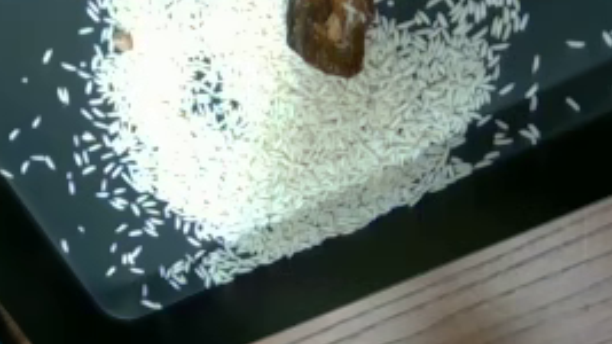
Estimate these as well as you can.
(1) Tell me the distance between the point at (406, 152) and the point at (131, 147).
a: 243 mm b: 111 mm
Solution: b
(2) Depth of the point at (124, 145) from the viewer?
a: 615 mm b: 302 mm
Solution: b
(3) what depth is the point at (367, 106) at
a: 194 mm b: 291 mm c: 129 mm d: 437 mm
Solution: b
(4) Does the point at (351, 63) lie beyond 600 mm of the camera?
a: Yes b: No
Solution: b
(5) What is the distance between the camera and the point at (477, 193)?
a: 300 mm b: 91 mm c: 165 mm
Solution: a
